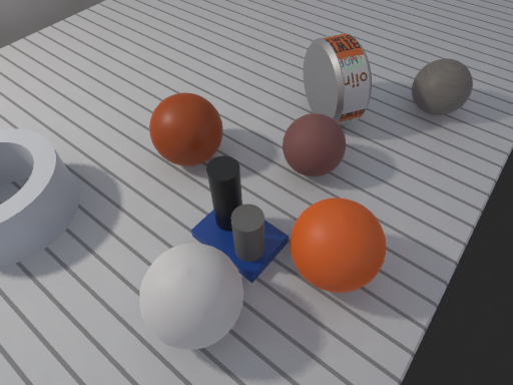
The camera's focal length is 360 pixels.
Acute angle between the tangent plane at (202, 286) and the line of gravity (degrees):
67 deg
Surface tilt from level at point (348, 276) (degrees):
67 deg
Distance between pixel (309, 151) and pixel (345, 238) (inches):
3.9 inches
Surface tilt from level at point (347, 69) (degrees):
41 deg
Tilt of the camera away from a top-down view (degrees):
38 deg
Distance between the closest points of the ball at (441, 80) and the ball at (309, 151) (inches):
4.2 inches
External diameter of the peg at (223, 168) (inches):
0.9 inches
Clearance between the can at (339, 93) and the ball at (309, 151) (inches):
0.5 inches
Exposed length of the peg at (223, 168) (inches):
2.5 inches
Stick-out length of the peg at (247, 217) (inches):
1.7 inches
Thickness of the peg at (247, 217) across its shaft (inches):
0.9 inches
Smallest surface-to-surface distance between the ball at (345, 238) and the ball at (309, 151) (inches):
1.7 inches
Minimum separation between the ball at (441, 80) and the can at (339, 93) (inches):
2.5 inches
